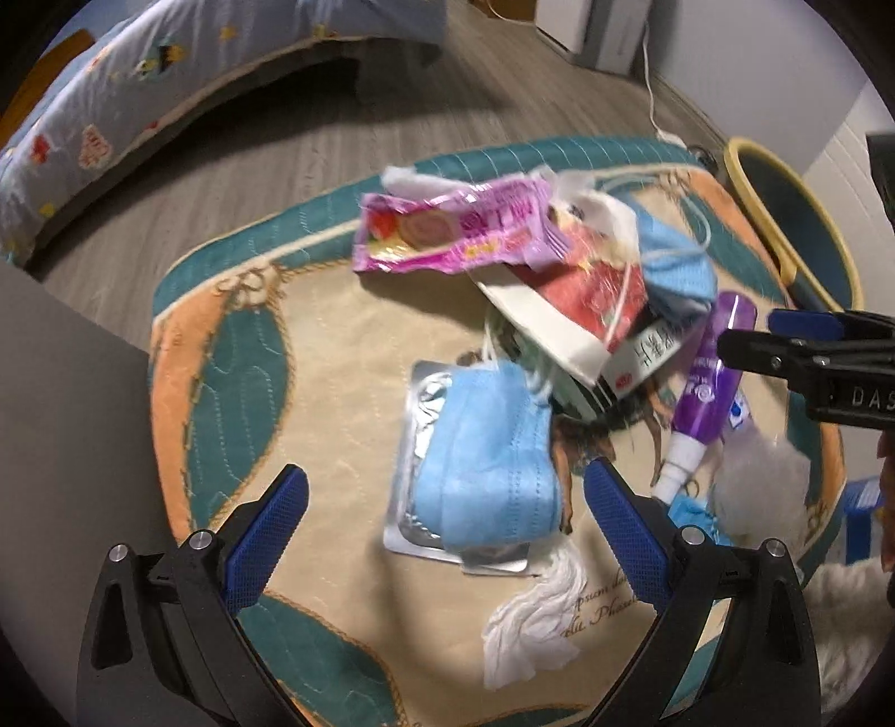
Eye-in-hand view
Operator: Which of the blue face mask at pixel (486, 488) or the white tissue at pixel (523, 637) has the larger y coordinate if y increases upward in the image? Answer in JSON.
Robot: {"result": "the blue face mask"}
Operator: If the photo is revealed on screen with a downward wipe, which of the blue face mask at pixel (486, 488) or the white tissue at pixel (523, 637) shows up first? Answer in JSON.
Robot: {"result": "the blue face mask"}
